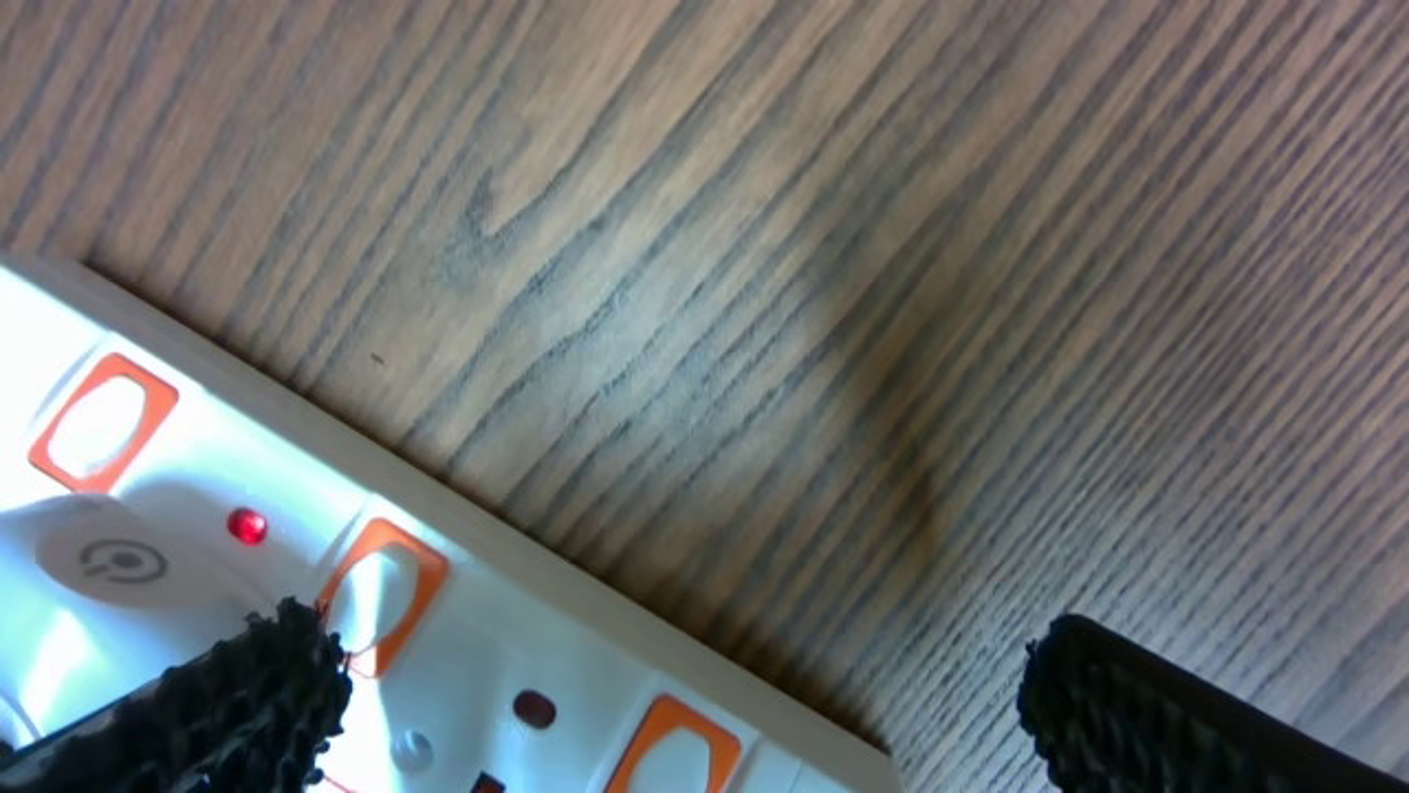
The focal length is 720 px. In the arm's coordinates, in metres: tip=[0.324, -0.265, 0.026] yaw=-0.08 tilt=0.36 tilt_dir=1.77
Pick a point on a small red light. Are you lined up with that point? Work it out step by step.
Small red light: at (247, 525)
Going straight down, the gripper lands at: (718, 571)
Gap right in the image ≈ -0.073 m
Gap up in the image ≈ 0.011 m
Image right, in the arm's axes = (cos(yaw), sin(yaw)) = (cos(-0.08), sin(-0.08)) = (0.997, -0.080)
Image up, in the arm's axes = (-sin(yaw), cos(yaw)) = (0.080, 0.997)
Move = gap right × image right + gap up × image up = -0.073 × (0.997, -0.080) + 0.011 × (0.080, 0.997) = (-0.072, 0.017) m
New position = tip + move = (0.324, -0.265) + (-0.072, 0.017) = (0.252, -0.248) m
Length of the move = √((-0.072)² + 0.017²) = 0.074 m
Lined up (within 0.02 m)? 0.074 ≥ 0.02, so no
